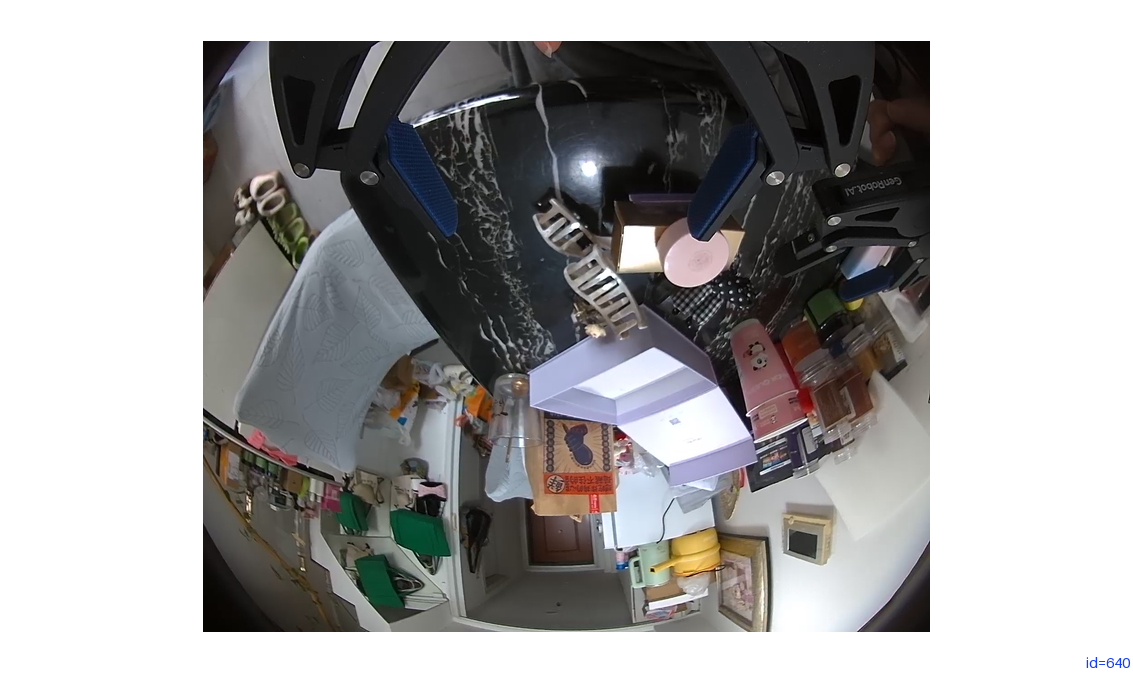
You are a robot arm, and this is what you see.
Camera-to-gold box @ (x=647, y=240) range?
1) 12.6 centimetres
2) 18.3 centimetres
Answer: 2
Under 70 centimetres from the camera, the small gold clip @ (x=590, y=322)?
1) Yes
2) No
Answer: 1
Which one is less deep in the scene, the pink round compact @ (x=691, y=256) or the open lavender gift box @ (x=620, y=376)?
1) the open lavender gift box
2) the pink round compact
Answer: 2
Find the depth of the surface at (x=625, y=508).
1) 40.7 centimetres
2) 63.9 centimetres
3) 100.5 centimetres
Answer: 3
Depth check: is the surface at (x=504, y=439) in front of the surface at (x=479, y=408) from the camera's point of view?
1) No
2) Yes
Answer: 2
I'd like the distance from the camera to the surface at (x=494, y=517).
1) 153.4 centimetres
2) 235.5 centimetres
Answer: 2
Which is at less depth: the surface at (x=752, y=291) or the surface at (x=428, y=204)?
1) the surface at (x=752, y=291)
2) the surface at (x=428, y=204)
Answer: 2
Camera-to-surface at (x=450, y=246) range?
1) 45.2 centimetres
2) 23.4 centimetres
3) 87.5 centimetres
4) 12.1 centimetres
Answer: 2
